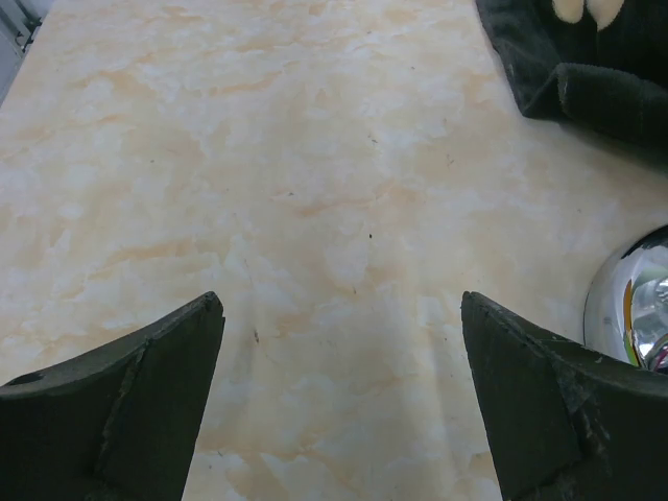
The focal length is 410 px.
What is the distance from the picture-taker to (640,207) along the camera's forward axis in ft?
0.75

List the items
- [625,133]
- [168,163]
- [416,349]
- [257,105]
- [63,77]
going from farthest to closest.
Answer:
[63,77], [257,105], [168,163], [625,133], [416,349]

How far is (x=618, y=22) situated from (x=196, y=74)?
29.0 centimetres

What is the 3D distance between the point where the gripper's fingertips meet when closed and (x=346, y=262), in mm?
78

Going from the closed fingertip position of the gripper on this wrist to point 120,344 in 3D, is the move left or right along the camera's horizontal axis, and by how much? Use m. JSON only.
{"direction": "left", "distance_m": 0.053}

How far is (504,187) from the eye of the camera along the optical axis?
0.24m

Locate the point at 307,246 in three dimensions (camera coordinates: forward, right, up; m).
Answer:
(0.233, -0.018, 0.002)

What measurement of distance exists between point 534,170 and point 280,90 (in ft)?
0.61

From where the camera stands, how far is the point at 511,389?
10.4 cm

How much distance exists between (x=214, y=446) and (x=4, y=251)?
0.19 m

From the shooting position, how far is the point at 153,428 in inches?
3.81

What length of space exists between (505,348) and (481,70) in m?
0.26

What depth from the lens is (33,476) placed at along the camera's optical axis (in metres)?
0.06

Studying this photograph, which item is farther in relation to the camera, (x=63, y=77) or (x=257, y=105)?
(x=63, y=77)

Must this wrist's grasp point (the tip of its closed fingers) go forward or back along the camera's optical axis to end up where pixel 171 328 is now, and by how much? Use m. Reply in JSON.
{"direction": "back", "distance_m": 0.041}

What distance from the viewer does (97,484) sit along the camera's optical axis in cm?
7.7

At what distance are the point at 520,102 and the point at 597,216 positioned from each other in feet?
0.32

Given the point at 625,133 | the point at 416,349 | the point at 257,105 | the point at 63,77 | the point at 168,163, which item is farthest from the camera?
the point at 63,77

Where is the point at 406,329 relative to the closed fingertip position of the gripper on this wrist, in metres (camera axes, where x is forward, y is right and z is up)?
(0.055, 0.033, -0.020)

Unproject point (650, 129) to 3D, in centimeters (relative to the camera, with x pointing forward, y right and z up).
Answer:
(21.6, 16.7, 6.5)

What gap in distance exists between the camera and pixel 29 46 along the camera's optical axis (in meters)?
0.36

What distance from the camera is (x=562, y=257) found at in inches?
8.54

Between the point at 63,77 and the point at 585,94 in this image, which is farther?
the point at 63,77

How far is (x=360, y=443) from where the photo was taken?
179 millimetres

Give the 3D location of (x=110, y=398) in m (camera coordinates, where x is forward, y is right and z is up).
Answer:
(0.078, -0.045, -0.029)

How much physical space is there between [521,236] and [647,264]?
2.31 inches

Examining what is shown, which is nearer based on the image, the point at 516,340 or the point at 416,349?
the point at 516,340
